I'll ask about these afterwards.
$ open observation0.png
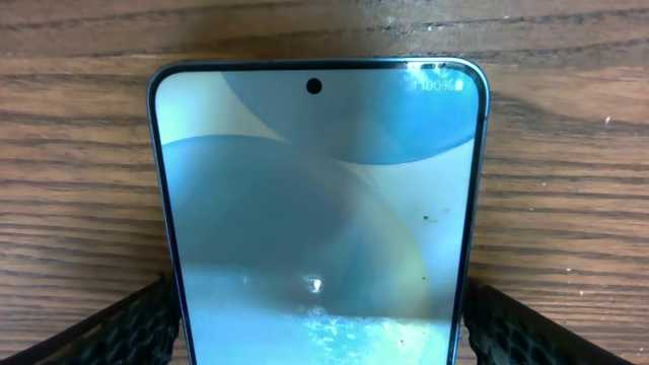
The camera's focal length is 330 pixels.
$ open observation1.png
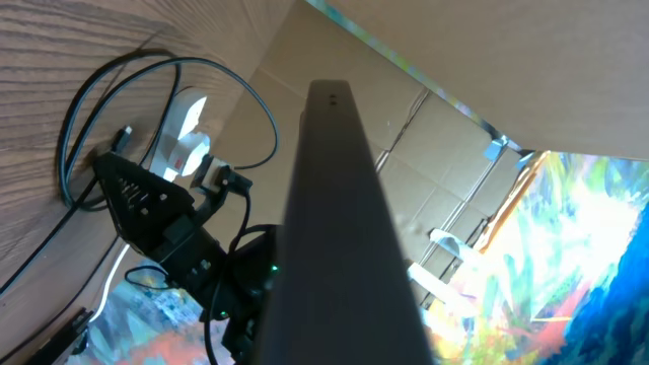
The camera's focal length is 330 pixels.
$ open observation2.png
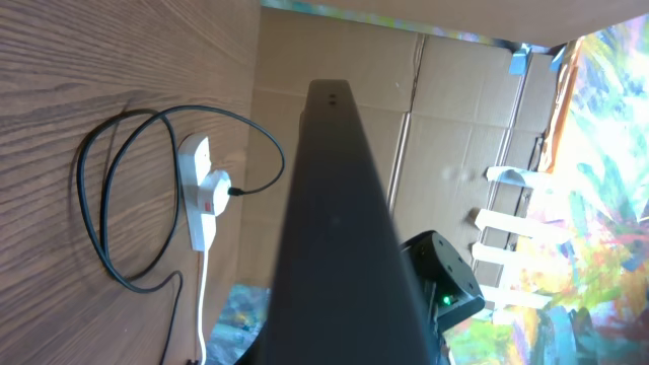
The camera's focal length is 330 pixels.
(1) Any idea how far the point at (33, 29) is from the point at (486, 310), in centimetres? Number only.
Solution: 127.2
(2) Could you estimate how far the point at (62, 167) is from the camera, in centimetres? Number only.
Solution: 23.6
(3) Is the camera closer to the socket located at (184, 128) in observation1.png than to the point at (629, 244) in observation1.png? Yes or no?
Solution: yes
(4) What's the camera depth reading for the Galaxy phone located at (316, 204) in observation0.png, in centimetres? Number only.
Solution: 8.0
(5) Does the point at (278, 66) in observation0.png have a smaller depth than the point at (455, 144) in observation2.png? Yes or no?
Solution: yes
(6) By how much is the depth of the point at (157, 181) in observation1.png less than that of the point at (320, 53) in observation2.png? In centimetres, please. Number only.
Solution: 58.3
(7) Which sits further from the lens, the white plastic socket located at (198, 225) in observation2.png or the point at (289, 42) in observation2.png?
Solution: point at (289, 42) in observation2.png
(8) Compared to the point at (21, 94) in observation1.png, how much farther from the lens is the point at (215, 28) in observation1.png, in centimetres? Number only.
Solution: 23.4
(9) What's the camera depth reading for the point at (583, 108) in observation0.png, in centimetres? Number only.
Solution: 8.0
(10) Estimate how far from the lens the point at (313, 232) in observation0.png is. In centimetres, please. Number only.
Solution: 8.2
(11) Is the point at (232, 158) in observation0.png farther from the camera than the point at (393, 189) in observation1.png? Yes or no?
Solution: no
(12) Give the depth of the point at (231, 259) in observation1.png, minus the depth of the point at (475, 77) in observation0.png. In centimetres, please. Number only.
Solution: 27.8
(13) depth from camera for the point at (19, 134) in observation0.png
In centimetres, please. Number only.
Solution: 8.5
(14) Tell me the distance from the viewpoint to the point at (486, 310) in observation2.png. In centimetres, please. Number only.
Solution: 110.6
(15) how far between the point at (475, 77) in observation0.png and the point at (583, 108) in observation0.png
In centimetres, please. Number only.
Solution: 3.2
